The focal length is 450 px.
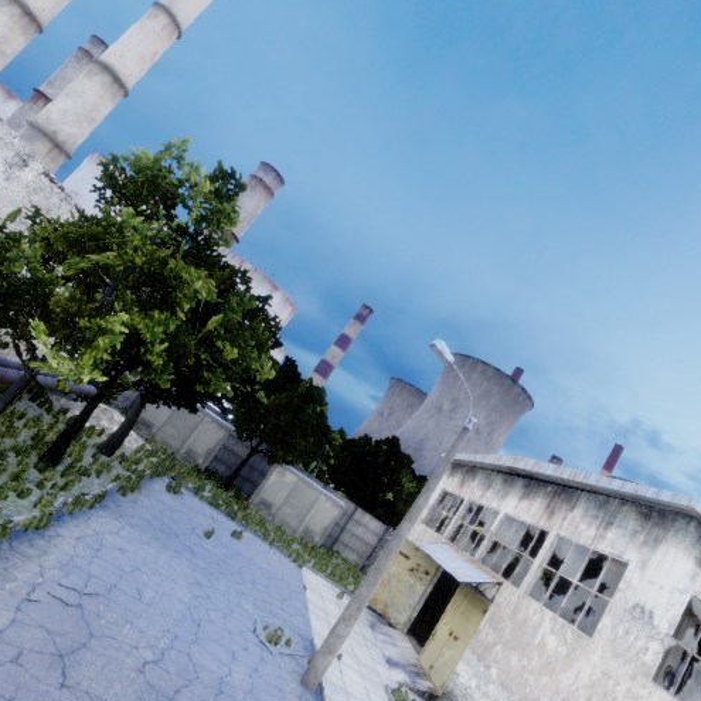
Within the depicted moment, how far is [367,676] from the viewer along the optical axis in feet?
49.9

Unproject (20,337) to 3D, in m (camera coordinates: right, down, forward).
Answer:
(-7.67, -0.23, 10.91)

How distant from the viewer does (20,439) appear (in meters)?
15.8

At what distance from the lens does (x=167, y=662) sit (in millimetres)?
9356

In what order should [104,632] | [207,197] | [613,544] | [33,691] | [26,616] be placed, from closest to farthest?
[33,691] < [26,616] < [104,632] < [207,197] < [613,544]

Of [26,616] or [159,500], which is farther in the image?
[159,500]

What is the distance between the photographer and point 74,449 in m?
17.1

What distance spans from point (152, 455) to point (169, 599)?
13.5 meters

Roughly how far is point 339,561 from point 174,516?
16.4 meters

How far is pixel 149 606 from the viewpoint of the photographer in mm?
10928

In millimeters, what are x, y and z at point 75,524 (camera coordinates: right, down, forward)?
(-7577, 4882, 12554)

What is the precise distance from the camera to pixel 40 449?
15.4m

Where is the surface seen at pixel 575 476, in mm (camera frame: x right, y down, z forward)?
(8734, 4944, 16936)

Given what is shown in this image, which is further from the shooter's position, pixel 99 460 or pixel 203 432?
pixel 203 432

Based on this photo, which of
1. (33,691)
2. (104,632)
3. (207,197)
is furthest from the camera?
(207,197)

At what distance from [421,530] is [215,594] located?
54.0 feet

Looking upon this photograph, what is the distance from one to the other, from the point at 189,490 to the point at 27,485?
36.3 ft

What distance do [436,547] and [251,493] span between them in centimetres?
1522

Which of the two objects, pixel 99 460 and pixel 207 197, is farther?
pixel 99 460

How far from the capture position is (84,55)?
272 ft

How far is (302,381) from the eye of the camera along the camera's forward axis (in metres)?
36.8

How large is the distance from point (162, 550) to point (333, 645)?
6.32 metres

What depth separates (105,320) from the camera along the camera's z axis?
405 inches
